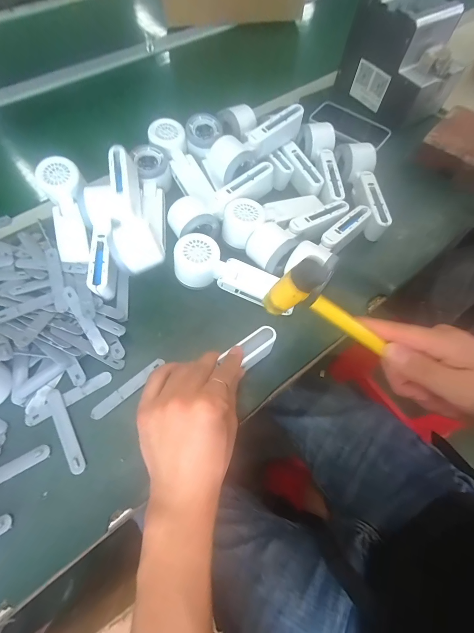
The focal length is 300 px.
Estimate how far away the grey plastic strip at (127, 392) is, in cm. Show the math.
Edges: (91, 418), (164, 361)
Real span ≈ 10.5 cm
Span in the image = √((164 − 91)² + (418 − 361)²) = 93 px
Depth = focal length × real span / span in the image = 300 × 10.5 / 93 = 33.9 cm
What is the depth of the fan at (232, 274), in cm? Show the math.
Edges: (173, 249), (263, 303)
Real span ≈ 13.5 cm
Span in the image = √((263 − 173)² + (303 − 249)²) = 105 px
Depth = focal length × real span / span in the image = 300 × 13.5 / 105 = 38.6 cm
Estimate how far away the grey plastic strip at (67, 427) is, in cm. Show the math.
Edges: (51, 390), (80, 474)
Real span ≈ 9.5 cm
Span in the image = √((80 − 51)² + (474 − 390)²) = 89 px
Depth = focal length × real span / span in the image = 300 × 9.5 / 89 = 32.0 cm
